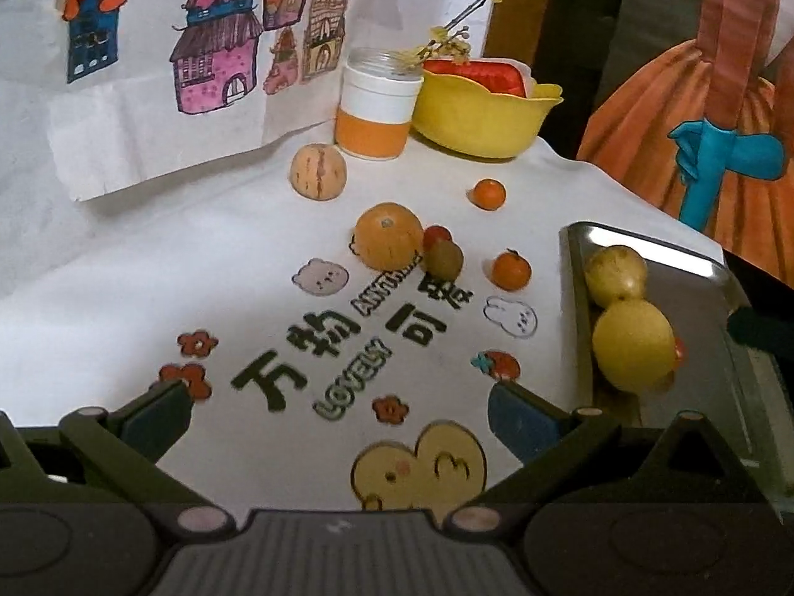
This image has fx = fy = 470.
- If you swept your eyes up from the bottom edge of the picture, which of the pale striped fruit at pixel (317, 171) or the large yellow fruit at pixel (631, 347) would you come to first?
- the large yellow fruit
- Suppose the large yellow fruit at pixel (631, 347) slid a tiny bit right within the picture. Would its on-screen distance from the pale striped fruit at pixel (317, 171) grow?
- yes
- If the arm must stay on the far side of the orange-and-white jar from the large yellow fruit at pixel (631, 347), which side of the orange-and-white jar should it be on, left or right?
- left
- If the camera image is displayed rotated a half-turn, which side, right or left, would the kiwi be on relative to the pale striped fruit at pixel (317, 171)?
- left
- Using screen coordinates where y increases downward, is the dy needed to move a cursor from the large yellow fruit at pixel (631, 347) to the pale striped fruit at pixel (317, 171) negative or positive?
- negative
